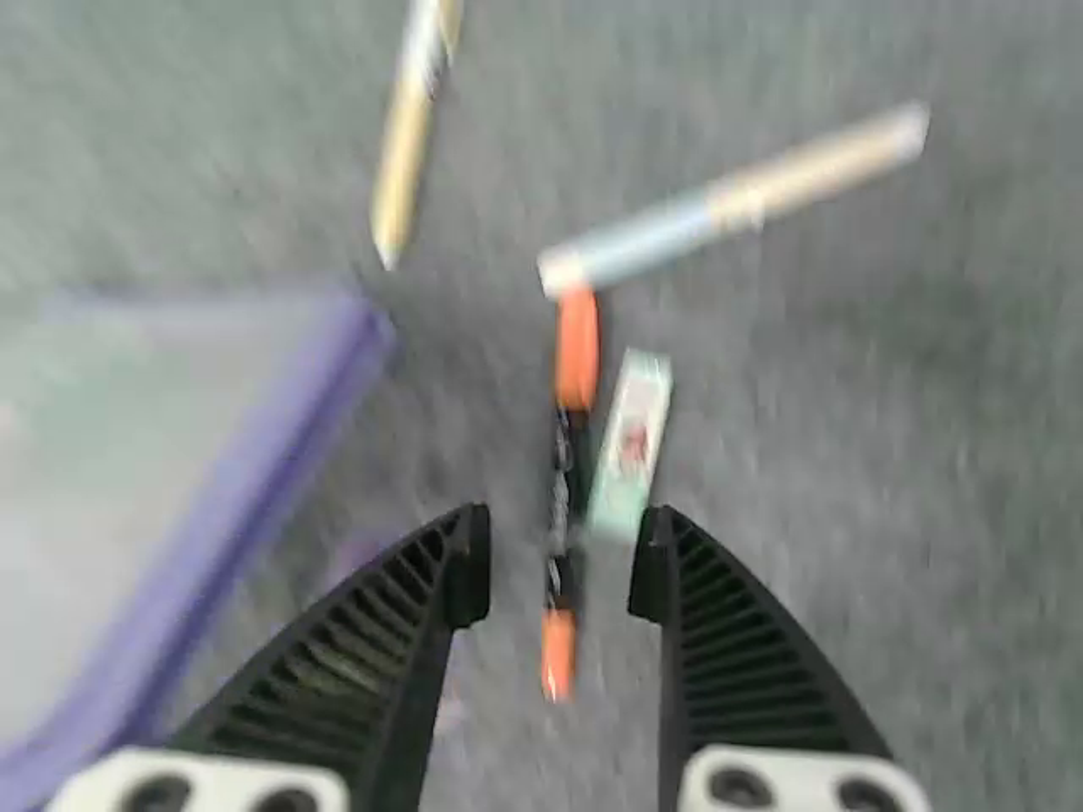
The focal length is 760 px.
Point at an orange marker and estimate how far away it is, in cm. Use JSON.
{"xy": [577, 317], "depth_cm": 26.2}
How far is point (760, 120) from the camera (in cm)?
27.5
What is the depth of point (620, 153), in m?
0.279
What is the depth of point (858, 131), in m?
0.271
